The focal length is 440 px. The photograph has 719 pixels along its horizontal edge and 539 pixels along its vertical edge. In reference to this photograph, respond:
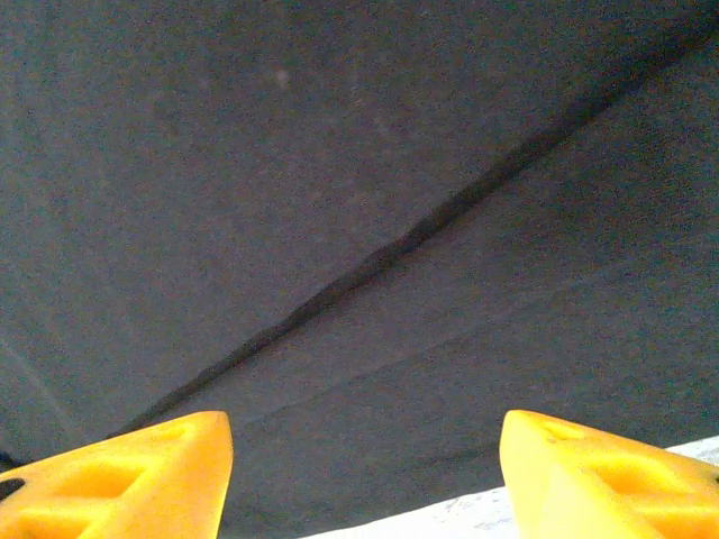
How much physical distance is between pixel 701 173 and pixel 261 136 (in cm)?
11.6

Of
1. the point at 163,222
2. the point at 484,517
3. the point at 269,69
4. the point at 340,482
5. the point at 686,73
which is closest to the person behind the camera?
the point at 686,73

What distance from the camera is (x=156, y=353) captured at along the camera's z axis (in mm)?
211

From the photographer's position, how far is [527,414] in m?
0.09

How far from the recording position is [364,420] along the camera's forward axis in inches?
7.30

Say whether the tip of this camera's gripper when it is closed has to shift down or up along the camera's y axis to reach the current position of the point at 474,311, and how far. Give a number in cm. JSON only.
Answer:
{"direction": "up", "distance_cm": 2.1}

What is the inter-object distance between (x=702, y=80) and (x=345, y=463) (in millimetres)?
192

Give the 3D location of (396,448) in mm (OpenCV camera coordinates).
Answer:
(14, 79, 188)

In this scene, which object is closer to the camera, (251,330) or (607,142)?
(607,142)

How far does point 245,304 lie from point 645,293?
0.14m

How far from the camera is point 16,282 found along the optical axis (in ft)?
0.72

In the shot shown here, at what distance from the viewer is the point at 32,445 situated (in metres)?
0.33

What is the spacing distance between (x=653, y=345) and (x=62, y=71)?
0.20 metres

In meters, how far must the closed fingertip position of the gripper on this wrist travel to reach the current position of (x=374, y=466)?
0.12

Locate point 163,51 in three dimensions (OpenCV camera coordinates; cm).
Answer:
(-6.0, -6.4, 12.9)

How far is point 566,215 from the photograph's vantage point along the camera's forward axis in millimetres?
116

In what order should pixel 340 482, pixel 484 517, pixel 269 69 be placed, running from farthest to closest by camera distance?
pixel 340 482
pixel 484 517
pixel 269 69

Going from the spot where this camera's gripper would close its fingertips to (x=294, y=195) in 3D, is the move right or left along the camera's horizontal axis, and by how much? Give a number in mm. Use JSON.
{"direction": "left", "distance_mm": 22}

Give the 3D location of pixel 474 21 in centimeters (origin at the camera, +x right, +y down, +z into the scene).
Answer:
(2.6, -5.6, 10.1)

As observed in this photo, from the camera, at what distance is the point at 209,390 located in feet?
0.69

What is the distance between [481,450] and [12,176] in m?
0.22

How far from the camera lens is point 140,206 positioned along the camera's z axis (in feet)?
0.54

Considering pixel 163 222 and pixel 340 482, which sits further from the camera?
pixel 340 482

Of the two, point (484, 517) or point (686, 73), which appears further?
point (484, 517)

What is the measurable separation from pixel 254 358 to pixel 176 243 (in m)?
0.06

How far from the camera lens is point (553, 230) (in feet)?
0.39

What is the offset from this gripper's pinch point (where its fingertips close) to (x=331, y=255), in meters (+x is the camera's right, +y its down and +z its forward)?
(-0.011, -0.039, 0.054)
